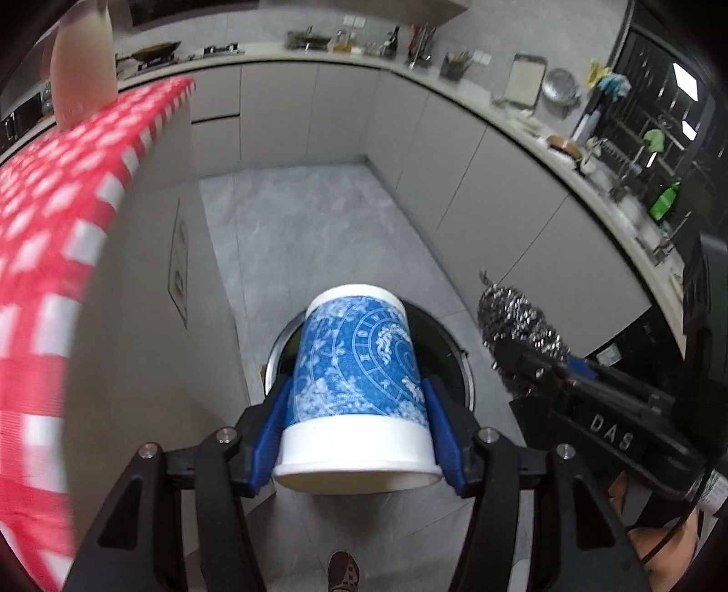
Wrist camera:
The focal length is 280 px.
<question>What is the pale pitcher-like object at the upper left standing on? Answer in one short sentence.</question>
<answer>It is standing on the red-and-white checked cloth.</answer>
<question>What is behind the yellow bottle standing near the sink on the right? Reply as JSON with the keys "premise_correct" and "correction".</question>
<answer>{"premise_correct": false, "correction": "The bottle near the sink on the right is green, not yellow; a dark window is behind it."}</answer>
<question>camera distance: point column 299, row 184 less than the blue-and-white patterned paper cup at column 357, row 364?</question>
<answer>No</answer>
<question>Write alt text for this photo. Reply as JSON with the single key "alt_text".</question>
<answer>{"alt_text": "A gripper holds an upside-down paper cup in a kitchen with grey cabinets and a grey tiled floor, beside a checked tablecloth."}</answer>
